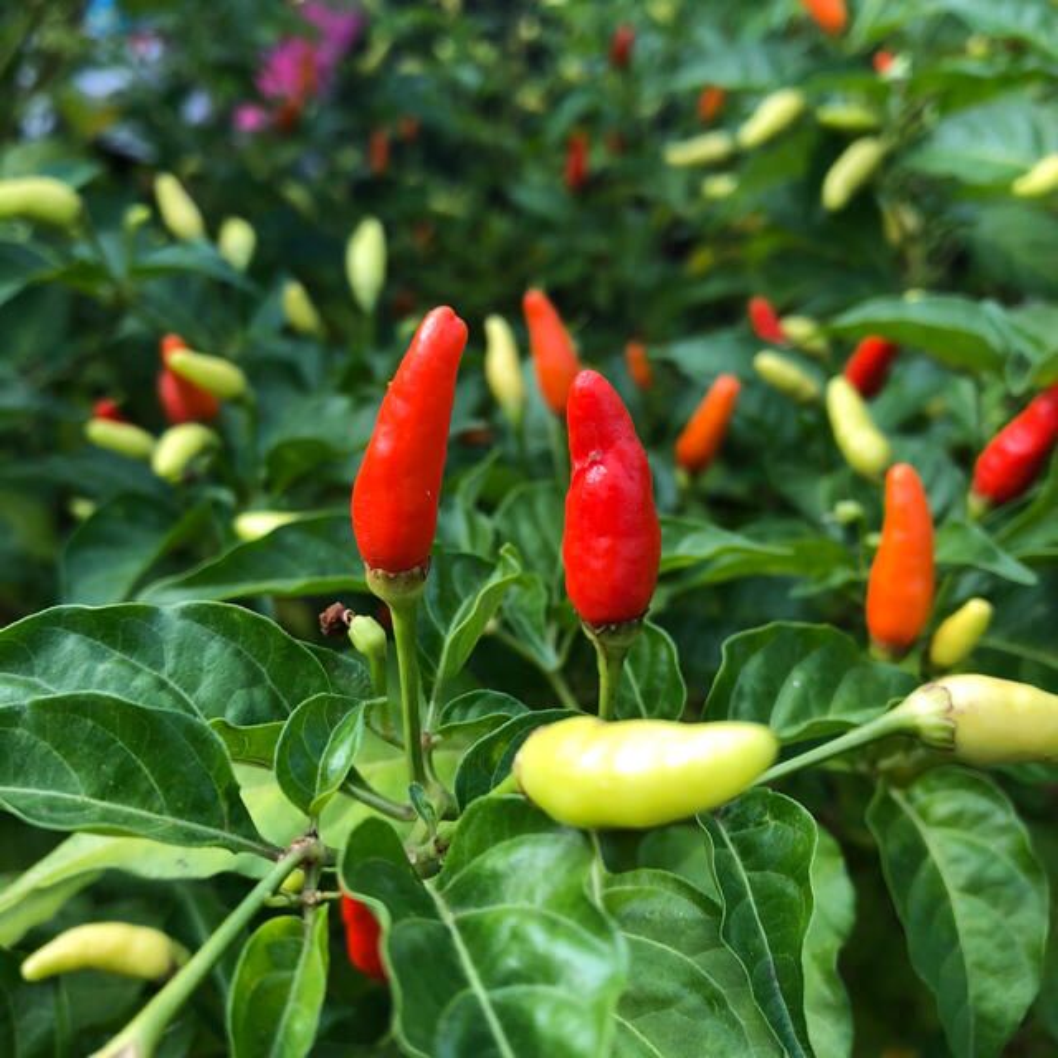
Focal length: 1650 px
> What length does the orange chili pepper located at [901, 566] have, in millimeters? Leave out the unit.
29
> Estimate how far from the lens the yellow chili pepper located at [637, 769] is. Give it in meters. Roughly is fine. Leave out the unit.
0.19
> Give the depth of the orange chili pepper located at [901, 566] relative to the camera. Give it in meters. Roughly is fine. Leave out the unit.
0.26
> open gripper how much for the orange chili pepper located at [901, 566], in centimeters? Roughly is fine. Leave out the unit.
1
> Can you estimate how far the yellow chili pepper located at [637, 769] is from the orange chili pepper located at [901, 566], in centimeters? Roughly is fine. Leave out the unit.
8
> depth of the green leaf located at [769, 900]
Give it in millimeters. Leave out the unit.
215
